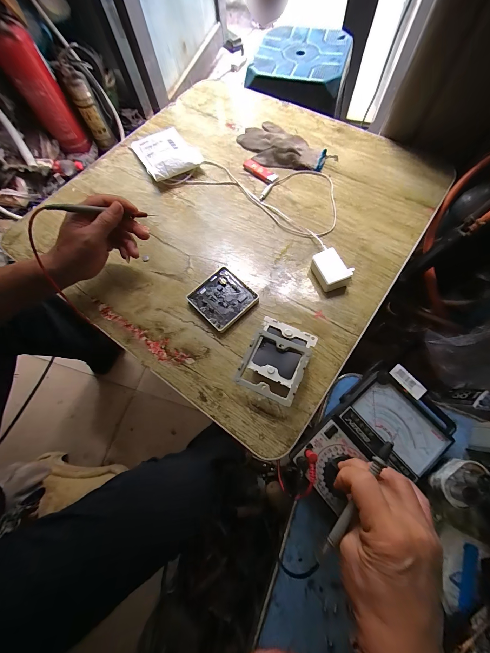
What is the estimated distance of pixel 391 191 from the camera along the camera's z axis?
0.50 meters

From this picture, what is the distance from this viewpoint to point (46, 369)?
2.956 feet

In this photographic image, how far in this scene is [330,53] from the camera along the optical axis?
69.7cm

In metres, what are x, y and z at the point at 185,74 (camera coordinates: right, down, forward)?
(-0.323, -1.371, 1.394)

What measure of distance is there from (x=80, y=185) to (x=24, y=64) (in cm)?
81.6

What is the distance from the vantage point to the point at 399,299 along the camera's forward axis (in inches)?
22.50

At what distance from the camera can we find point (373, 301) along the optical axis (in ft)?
1.32

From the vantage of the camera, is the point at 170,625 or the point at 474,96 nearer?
the point at 474,96

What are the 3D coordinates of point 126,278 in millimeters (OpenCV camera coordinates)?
(-212, -86, 457)

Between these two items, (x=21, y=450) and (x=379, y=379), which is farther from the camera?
(x=21, y=450)

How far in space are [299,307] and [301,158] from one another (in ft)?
1.12

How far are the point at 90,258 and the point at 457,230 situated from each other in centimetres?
58.6

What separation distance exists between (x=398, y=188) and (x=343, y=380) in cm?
41.5

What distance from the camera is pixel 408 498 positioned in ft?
0.78

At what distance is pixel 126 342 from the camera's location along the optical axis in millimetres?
407

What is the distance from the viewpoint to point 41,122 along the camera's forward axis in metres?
1.12

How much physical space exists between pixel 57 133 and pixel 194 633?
5.908 feet

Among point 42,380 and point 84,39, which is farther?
point 84,39

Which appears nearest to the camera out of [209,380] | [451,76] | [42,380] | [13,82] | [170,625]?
[209,380]

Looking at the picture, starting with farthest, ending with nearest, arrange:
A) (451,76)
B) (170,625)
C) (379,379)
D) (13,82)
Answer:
(13,82) → (170,625) → (451,76) → (379,379)

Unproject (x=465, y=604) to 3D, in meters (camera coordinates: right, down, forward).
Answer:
(0.244, 0.307, 0.271)

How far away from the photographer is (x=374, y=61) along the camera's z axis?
1.03 m

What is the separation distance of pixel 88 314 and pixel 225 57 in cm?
203.0
